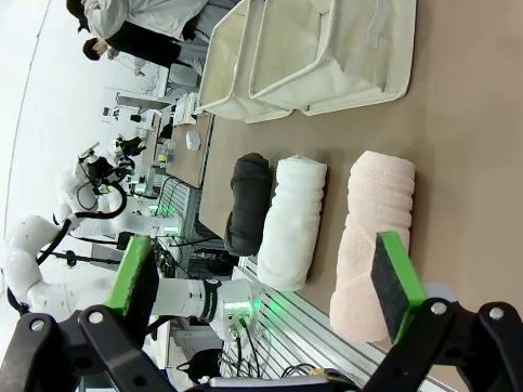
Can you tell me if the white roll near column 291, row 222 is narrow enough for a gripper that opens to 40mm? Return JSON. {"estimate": false}
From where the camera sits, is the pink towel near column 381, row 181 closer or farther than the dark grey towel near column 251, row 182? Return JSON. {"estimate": "closer"}
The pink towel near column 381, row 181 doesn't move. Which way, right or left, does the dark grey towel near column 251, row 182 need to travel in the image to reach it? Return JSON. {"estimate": "right"}
